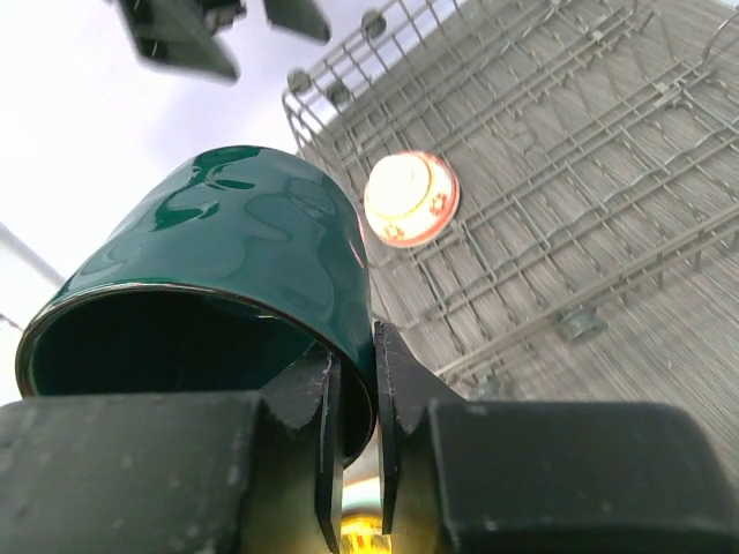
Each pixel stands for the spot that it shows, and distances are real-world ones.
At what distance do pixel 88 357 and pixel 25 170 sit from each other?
0.661 m

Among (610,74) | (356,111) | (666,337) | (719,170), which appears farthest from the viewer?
(356,111)

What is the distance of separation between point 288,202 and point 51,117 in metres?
0.636

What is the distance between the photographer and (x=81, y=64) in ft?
1.829

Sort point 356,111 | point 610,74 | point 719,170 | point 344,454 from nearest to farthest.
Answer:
point 344,454
point 719,170
point 610,74
point 356,111

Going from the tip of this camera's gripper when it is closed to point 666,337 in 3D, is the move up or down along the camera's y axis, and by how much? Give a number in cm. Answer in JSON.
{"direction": "down", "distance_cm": 3.0}

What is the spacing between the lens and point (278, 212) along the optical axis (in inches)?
4.78

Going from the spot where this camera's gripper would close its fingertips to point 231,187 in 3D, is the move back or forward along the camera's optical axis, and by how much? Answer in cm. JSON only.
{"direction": "back", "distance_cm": 2.4}

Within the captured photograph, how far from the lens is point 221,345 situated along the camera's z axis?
172 millimetres

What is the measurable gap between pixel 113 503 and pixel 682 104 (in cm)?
51.2

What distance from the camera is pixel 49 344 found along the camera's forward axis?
110mm

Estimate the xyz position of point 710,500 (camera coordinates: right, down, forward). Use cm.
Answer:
(2.3, 1.5, 3.0)

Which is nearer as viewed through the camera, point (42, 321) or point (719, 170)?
point (42, 321)

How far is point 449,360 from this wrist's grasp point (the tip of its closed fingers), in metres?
0.309

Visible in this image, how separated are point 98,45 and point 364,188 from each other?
370 millimetres

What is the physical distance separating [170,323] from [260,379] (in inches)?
1.49

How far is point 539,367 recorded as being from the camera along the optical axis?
1.296 ft

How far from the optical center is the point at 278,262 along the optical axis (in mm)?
107

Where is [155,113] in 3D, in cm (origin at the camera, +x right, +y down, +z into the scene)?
(-30.7, -23.1, 63.7)

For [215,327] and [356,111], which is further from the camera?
[356,111]

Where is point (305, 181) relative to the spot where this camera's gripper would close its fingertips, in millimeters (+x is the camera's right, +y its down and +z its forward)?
(-18, -48, -8)

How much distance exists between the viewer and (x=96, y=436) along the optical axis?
0.032 m

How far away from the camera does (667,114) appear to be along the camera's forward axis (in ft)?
1.367

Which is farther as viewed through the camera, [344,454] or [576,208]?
[576,208]

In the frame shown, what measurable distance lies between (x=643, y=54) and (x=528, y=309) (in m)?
0.286

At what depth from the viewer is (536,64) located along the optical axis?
513 millimetres

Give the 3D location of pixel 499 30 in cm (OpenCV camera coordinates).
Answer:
(16.0, -30.7, 56.0)
